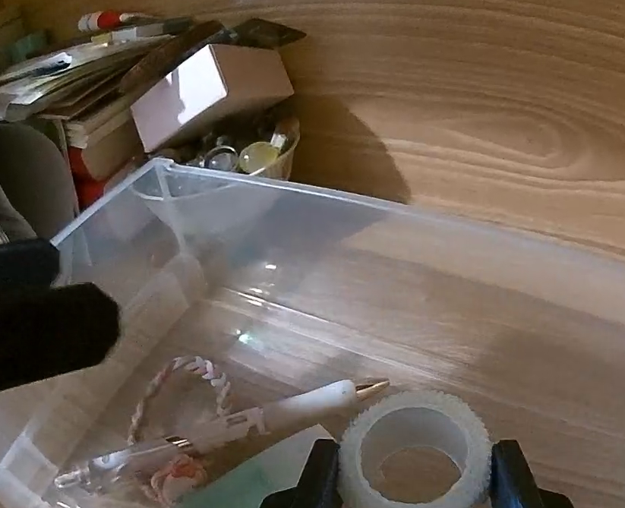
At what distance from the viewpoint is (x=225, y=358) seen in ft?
0.727

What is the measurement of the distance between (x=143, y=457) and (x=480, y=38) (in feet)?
0.830

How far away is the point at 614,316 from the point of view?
5.48 inches

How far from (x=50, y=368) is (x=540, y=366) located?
0.574ft

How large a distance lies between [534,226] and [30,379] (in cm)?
27.1

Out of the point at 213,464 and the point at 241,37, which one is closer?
the point at 213,464

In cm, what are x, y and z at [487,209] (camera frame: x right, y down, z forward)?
(10.7, -3.0, 27.8)

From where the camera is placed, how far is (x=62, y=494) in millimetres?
173

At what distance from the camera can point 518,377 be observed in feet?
0.594

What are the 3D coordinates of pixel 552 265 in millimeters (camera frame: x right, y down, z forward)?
(80, 2, 143)

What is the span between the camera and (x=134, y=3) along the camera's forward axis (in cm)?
31.0

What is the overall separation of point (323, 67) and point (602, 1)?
0.543 ft

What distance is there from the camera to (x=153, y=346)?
0.771ft

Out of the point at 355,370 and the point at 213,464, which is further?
the point at 355,370

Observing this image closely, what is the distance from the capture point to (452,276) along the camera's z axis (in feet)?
0.561

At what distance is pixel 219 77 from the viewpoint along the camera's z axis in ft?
0.767

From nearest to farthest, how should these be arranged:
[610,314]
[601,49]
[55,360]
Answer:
1. [55,360]
2. [610,314]
3. [601,49]

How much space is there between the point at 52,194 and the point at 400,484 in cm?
26.2

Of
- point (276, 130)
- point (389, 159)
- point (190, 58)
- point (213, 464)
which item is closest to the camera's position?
point (213, 464)

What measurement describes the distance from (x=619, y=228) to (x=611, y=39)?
11.5 cm

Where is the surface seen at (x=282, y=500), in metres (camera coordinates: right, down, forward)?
(-0.008, 0.051, 0.089)

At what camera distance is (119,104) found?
26.6 cm

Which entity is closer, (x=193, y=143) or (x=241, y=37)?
(x=241, y=37)
